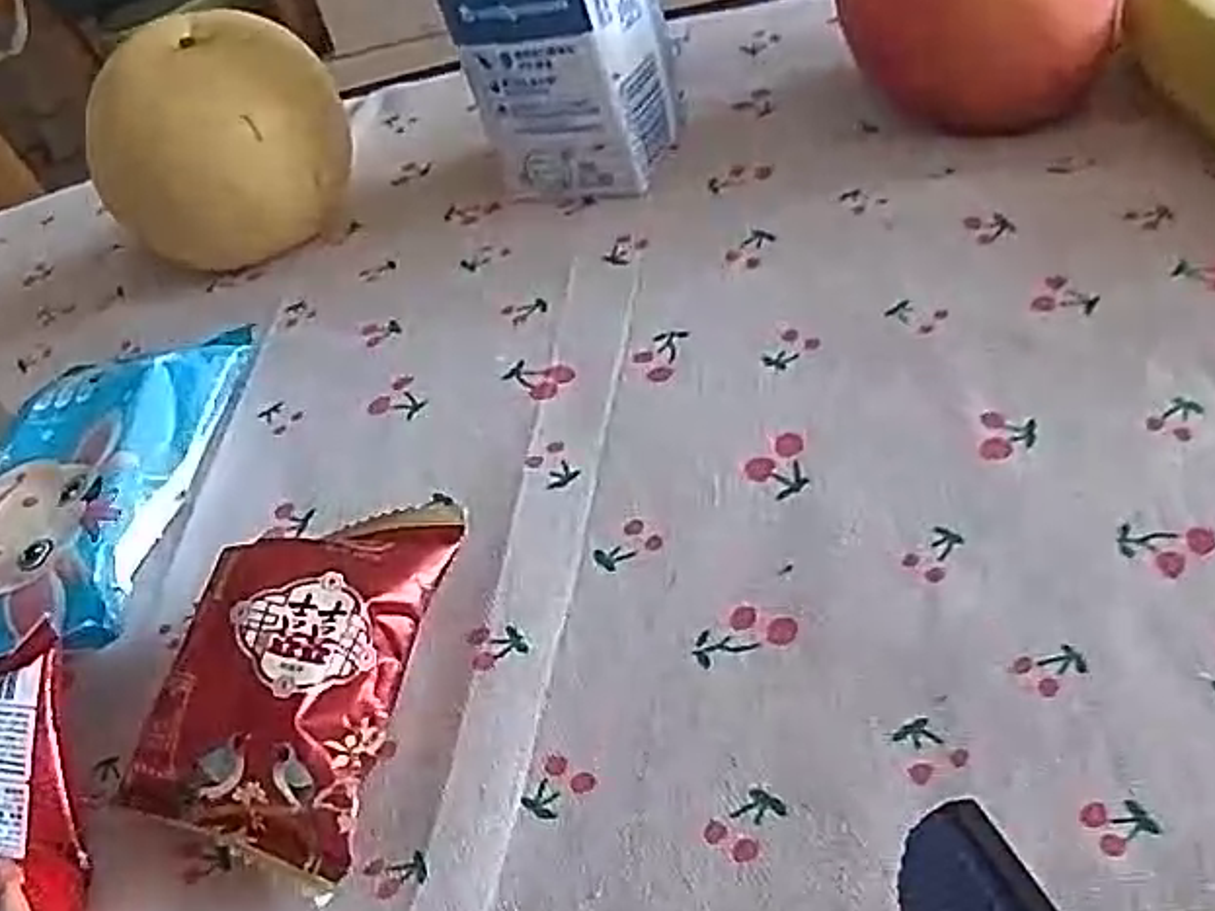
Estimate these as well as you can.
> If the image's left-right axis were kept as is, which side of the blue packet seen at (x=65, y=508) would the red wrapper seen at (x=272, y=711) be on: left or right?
Right
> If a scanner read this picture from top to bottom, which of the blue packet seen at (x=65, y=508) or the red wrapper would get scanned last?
The red wrapper
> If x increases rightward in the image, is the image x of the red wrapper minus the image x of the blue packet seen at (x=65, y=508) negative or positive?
Positive
